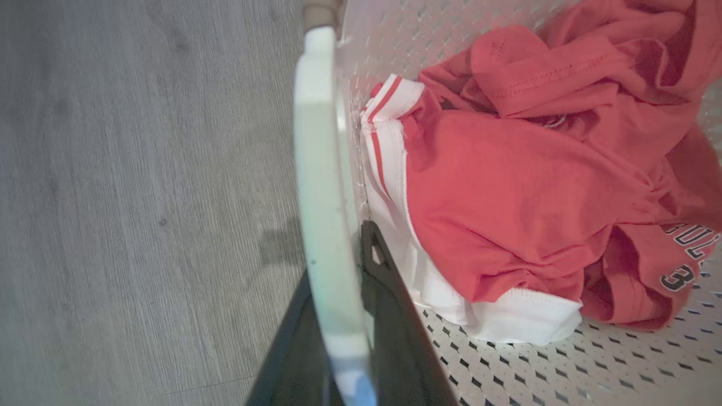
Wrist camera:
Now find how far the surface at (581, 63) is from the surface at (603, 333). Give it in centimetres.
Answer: 16.5 cm
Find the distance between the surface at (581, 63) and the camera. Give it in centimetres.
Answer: 13.4 cm
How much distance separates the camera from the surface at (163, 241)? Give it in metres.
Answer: 0.371 m
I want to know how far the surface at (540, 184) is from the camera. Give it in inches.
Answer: 5.9 in
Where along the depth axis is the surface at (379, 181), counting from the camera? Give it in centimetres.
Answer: 15.0 cm
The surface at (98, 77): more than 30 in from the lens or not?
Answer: no
